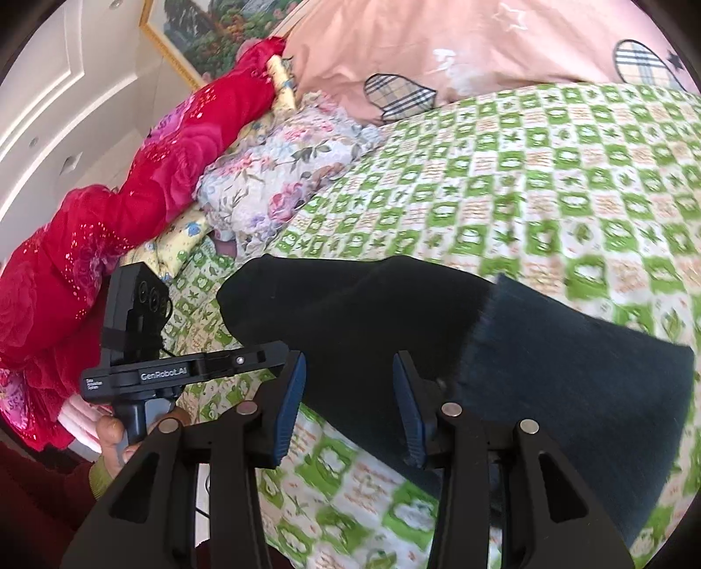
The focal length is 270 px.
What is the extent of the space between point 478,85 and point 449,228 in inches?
13.46

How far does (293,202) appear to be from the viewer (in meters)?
0.549

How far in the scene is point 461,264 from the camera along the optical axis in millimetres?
239

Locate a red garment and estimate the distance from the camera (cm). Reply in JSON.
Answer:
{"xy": [131, 188], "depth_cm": 41.1}

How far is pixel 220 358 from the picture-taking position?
0.167 meters

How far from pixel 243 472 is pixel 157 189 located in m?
0.567

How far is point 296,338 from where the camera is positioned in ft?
0.855

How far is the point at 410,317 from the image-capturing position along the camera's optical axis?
200mm

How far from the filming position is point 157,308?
0.204 meters

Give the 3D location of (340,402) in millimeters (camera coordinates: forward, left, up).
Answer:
(191, 5, -86)

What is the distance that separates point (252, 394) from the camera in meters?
0.269

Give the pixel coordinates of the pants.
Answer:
(570, 394)

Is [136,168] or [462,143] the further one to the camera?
[136,168]

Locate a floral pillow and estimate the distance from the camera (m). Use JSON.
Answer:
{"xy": [285, 166], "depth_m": 0.533}

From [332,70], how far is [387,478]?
2.378 feet

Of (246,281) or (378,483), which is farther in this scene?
(246,281)

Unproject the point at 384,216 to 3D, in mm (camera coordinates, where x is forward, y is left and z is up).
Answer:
(369, -53, 103)

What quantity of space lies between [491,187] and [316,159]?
385 millimetres

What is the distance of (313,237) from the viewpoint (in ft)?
1.475

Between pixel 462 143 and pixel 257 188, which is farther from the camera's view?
pixel 257 188
